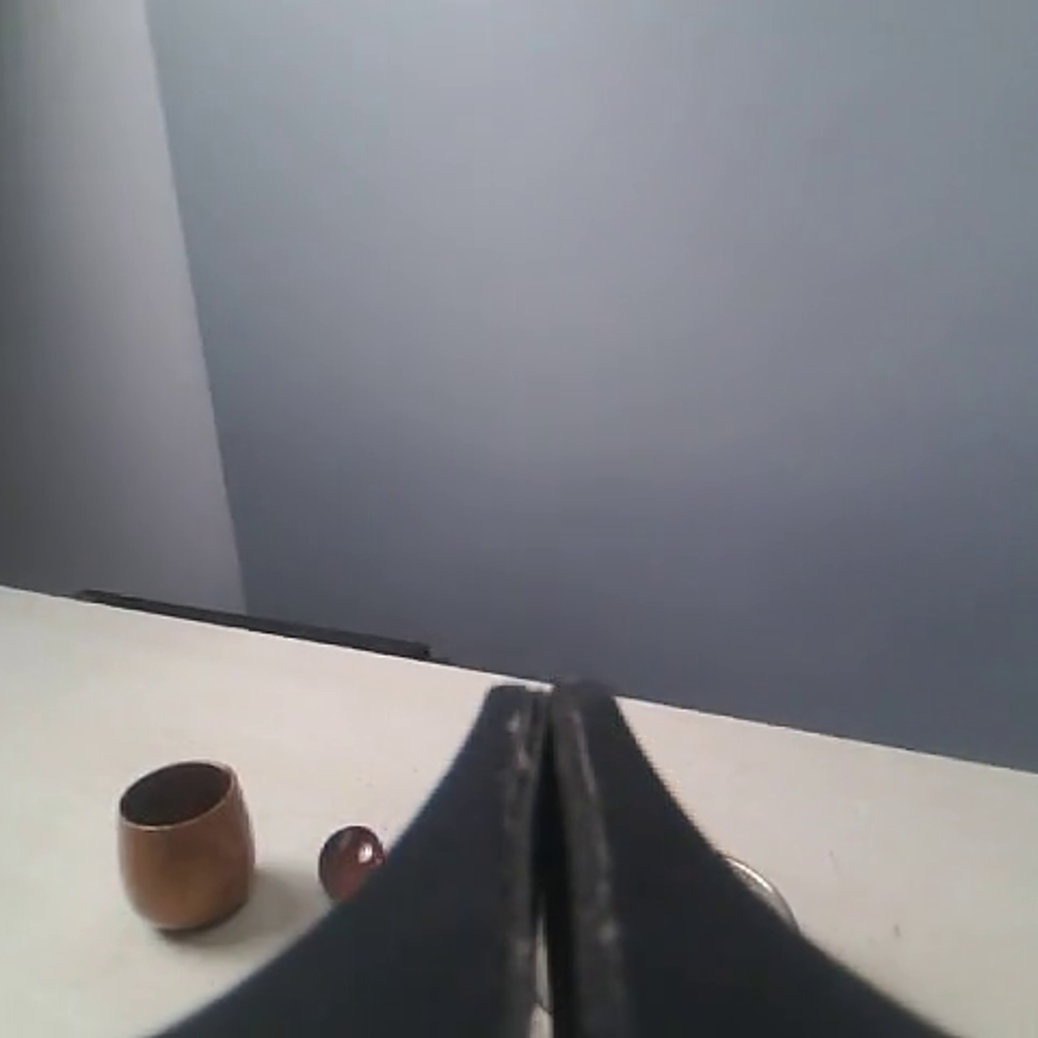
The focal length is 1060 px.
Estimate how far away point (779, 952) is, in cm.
6.9
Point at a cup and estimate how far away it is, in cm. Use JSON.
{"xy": [184, 844], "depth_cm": 59.7}
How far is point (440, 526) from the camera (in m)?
1.254
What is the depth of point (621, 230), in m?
1.025
